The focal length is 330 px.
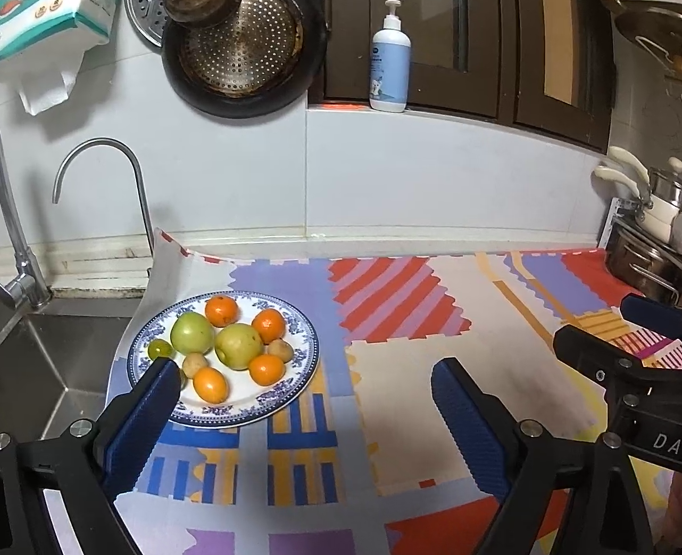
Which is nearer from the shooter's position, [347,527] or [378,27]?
[347,527]

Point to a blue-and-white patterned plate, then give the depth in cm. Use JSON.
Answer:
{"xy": [294, 388], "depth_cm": 30.5}

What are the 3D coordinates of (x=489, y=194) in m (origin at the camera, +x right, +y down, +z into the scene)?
(0.277, -0.149, 0.546)

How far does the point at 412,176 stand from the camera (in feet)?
1.665

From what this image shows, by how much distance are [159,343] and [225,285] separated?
0.560 ft

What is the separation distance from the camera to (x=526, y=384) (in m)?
0.332

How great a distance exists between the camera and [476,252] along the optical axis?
22.99 inches

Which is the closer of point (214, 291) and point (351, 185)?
point (214, 291)

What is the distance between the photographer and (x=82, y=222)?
17.44 inches

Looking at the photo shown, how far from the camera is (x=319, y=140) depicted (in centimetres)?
45.6

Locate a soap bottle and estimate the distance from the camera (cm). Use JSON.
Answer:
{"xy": [390, 63], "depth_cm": 41.1}

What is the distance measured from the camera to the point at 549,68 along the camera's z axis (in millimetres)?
489

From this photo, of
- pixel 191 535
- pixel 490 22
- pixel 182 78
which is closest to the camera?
pixel 191 535

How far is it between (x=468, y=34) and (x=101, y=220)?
74.6 cm

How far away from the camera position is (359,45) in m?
0.442

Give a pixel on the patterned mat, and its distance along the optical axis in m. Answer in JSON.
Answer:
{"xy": [416, 308], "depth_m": 0.456}

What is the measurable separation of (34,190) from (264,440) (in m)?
0.593

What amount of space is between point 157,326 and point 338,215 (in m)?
0.322

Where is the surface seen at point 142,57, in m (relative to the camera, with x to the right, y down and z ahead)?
(-0.281, -0.326, 0.333)

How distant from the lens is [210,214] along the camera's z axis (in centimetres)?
48.7
